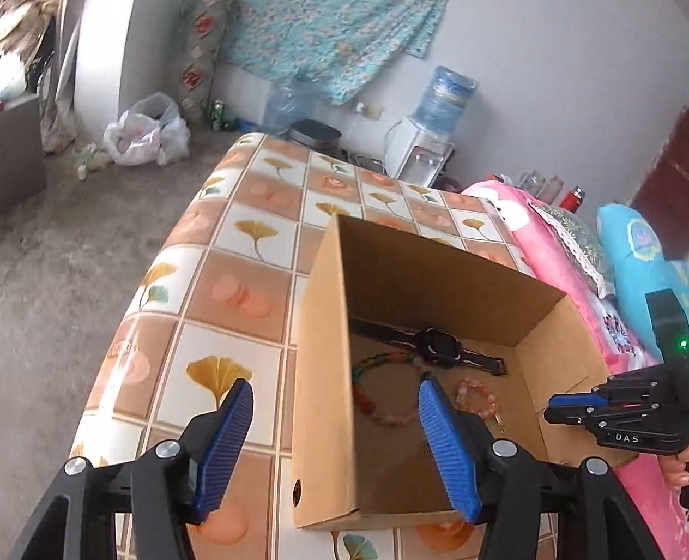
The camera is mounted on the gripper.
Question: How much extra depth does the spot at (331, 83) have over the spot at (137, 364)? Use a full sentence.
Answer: With the spot at (137, 364) set to zero depth, the spot at (331, 83) sits at 1.419 meters.

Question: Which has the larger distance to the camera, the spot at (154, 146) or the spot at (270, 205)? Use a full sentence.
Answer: As for the spot at (154, 146) and the spot at (270, 205), the farther away is the spot at (154, 146).

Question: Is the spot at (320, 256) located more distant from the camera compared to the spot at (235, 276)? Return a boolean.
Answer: False

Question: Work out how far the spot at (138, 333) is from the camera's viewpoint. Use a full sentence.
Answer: The camera depth at the spot at (138, 333) is 0.239 meters.

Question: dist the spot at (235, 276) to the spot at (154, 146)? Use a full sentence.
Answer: The spot at (235, 276) and the spot at (154, 146) sit about 1.217 meters from each other.

